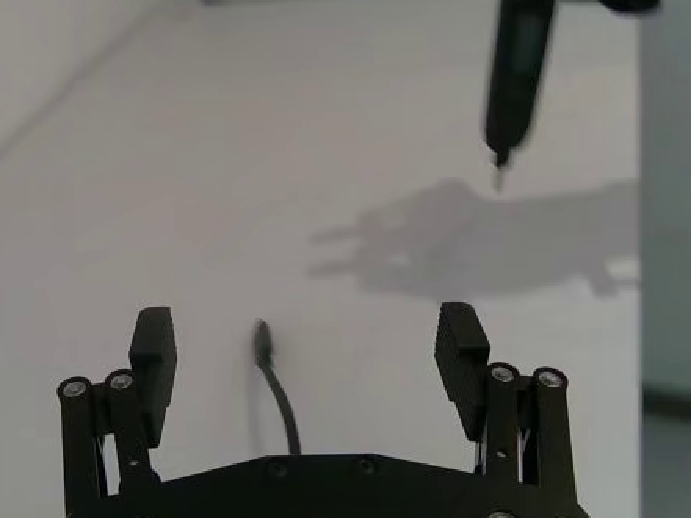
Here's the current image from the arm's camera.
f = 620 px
Of the pair the spot at pixel x=397, y=495 and the spot at pixel x=304, y=2, the one farther out is the spot at pixel x=304, y=2.
From the look of it, the spot at pixel x=82, y=2 is 653 mm from the camera.
From the viewpoint of this photo, the spot at pixel x=32, y=16 is 584 mm away.
